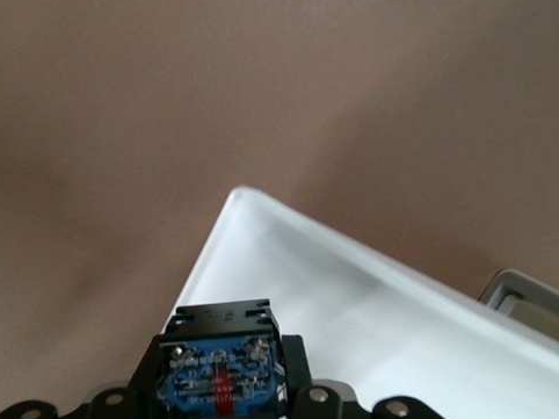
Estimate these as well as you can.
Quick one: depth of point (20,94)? Depth: 31.2 cm.
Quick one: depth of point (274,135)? Depth: 32.9 cm.
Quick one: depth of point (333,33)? Depth: 31.7 cm.
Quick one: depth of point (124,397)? Depth: 11.6 cm.
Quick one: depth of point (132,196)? Depth: 33.2 cm.
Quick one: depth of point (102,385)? Depth: 35.4 cm.
